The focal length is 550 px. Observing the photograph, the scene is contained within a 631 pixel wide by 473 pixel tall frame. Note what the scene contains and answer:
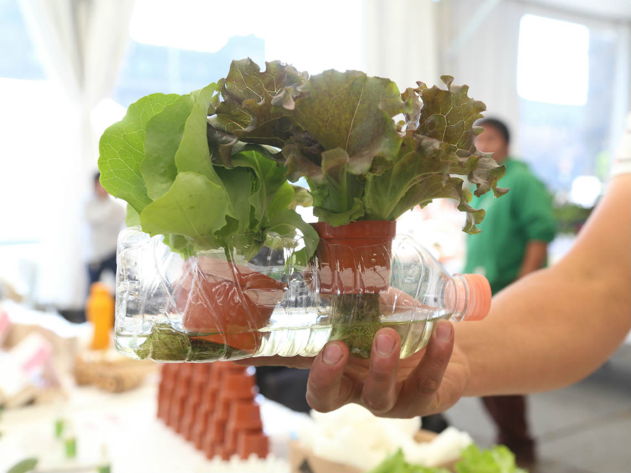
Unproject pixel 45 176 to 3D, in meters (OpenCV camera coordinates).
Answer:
(-2.18, -0.48, 4.46)

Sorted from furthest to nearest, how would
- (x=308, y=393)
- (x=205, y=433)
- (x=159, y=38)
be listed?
(x=159, y=38)
(x=205, y=433)
(x=308, y=393)

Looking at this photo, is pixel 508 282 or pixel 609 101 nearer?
pixel 508 282

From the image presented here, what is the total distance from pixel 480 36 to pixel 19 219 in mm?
4764

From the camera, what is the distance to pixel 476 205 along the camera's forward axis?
2.55 metres

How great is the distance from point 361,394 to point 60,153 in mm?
4349

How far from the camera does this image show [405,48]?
5.52 metres

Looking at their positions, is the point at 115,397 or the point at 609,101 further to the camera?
the point at 609,101

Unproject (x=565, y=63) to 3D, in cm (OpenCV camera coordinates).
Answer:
(280, -194, 618)

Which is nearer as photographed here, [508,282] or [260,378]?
[260,378]

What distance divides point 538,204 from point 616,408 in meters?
1.41

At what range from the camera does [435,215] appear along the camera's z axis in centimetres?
310

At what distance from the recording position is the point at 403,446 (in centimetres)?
84

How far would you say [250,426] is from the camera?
1.02 meters

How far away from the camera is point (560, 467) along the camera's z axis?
5.75ft

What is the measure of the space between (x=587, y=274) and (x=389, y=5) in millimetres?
5152

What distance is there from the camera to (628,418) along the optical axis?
2.83 metres

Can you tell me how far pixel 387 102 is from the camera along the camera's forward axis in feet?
1.47

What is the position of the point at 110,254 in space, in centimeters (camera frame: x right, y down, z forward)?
(-164, 14, 443)

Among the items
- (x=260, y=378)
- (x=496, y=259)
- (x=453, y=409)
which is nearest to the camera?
(x=260, y=378)

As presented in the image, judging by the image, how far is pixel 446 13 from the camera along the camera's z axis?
584cm

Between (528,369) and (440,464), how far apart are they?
0.62ft

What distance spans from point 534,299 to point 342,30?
489 cm
